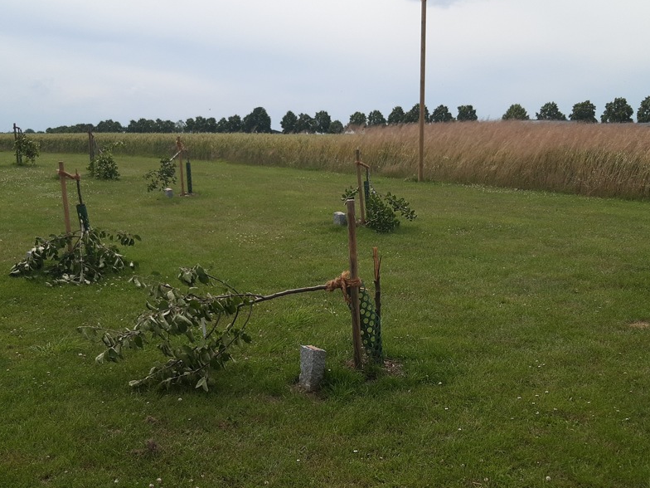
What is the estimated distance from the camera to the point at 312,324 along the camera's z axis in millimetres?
6560

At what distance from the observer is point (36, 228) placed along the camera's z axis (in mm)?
12026

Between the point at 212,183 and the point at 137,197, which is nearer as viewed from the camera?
the point at 137,197

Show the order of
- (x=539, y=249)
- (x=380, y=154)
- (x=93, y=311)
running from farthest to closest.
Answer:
(x=380, y=154)
(x=539, y=249)
(x=93, y=311)

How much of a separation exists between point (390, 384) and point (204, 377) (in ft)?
4.64

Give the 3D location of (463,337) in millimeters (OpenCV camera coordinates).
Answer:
(1283, 869, 6200)

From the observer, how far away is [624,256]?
973cm

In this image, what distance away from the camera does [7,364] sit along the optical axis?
17.9 ft

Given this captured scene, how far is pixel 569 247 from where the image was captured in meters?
10.5

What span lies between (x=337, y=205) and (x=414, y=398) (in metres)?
11.0

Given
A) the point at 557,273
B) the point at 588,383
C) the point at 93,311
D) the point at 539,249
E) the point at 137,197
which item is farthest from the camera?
the point at 137,197

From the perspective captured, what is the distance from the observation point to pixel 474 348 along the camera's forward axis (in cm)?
590

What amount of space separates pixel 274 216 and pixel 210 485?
10.5 metres

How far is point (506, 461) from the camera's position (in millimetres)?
4024

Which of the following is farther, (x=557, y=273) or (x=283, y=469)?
(x=557, y=273)

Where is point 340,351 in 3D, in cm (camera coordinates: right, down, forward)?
(13, 93, 574)

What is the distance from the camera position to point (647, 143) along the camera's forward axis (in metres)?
18.0

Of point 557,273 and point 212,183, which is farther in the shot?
point 212,183

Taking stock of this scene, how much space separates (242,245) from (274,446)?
22.2 ft

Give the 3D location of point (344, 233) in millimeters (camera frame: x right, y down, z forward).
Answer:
(335, -179, 11501)

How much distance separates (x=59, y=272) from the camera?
8182mm

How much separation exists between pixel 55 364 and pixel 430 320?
3.55 m

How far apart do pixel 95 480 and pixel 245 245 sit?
7109 millimetres
